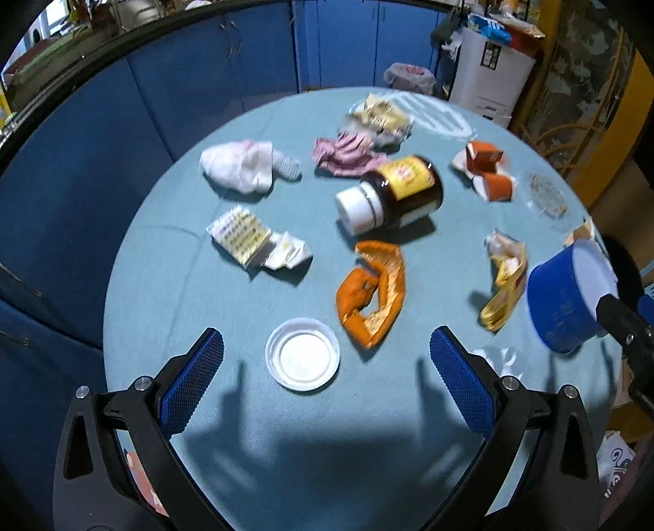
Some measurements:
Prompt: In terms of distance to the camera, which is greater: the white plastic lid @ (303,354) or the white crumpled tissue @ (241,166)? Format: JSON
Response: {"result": "white crumpled tissue"}

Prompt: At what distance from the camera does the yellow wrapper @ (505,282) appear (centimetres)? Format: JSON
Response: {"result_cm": 11.6}

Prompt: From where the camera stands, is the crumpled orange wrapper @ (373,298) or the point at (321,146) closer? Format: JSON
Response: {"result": "crumpled orange wrapper @ (373,298)"}

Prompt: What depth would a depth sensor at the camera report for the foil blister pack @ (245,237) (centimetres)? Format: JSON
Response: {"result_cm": 15.9}

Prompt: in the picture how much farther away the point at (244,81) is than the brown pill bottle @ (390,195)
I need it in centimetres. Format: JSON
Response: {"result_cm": 45.8}

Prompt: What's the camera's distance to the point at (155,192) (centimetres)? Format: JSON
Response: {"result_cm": 21.1}

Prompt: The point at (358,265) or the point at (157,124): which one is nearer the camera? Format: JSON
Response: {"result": "point at (358,265)"}

